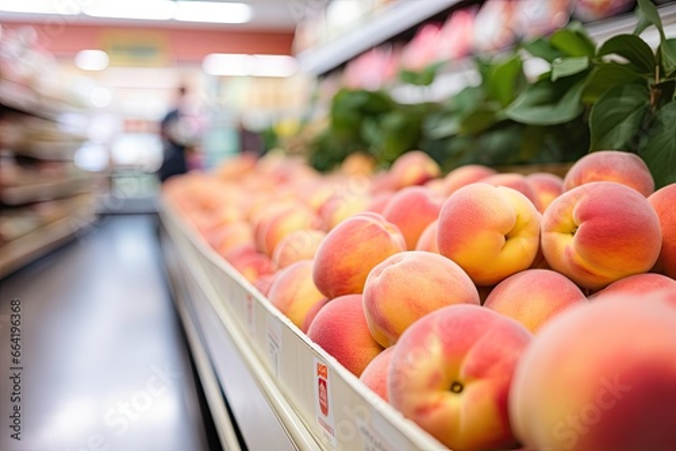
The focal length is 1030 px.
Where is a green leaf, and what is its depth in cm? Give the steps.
Pixel: (548, 103)
Endpoints: (504, 114), (580, 95)
Span in pixels = sqrt((580 - 504)**2 + (114 - 95)**2) = 78 px
Physical span ~ 7.1 cm
Distance = focal length * physical span / span in pixels = 1030 * 7.1 / 78 = 93.8 cm
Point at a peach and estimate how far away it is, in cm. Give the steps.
Pixel: (600, 234)
Endpoints: (542, 238), (660, 230)
Span in pixels = sqrt((660 - 542)**2 + (238 - 230)**2) = 118 px
Physical span ~ 7.5 cm
Distance = focal length * physical span / span in pixels = 1030 * 7.5 / 118 = 65.5 cm
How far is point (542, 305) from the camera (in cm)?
64.0
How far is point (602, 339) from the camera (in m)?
0.53
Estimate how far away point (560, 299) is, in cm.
64.3
